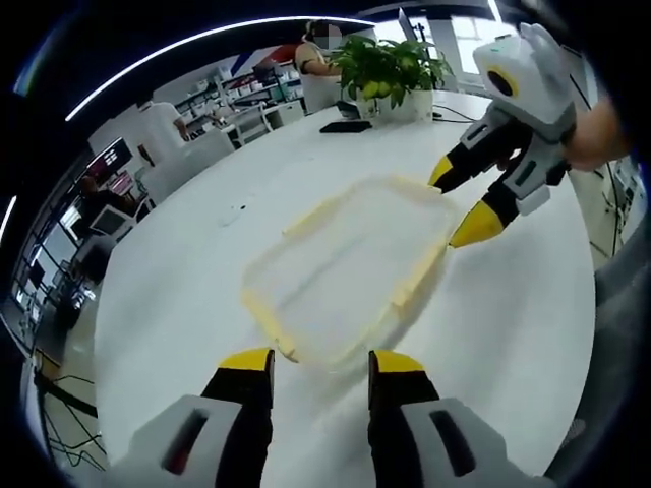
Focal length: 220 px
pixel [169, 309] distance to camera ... 0.255 metres
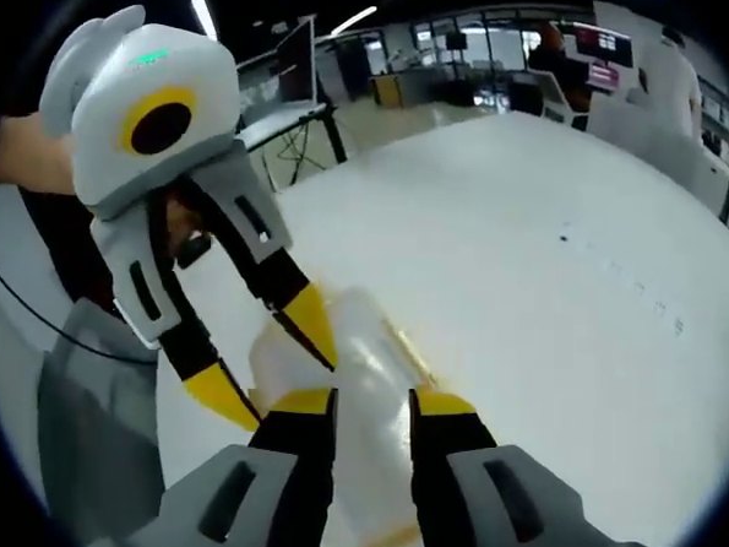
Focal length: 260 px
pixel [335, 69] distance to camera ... 3.734 metres
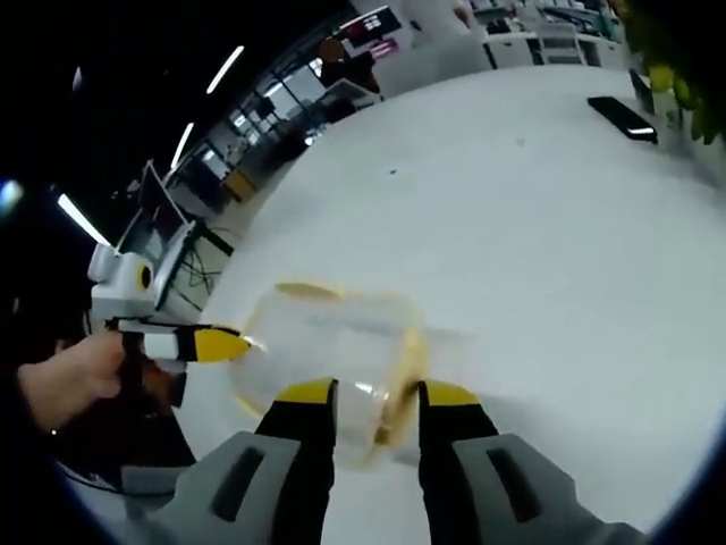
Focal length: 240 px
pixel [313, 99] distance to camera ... 3.720 metres
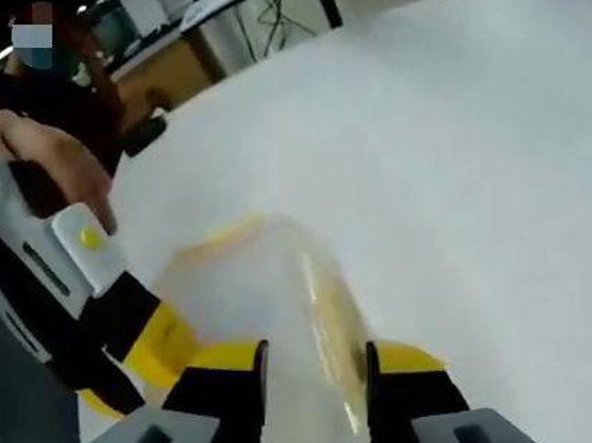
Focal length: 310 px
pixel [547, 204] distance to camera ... 0.174 metres
